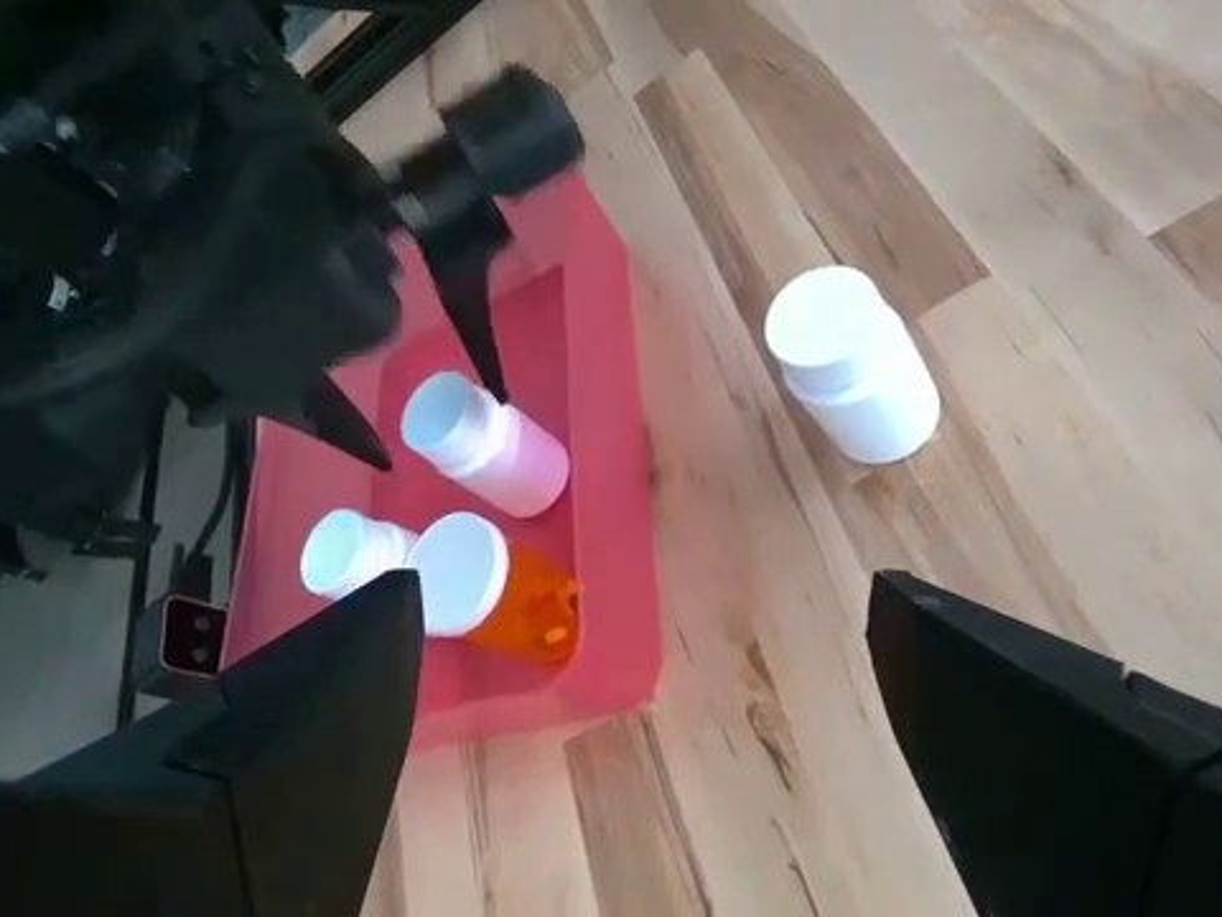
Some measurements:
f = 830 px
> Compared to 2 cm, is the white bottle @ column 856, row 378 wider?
yes
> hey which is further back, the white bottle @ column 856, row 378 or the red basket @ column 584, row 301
the red basket
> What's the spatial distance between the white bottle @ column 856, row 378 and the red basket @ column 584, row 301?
12.6 cm
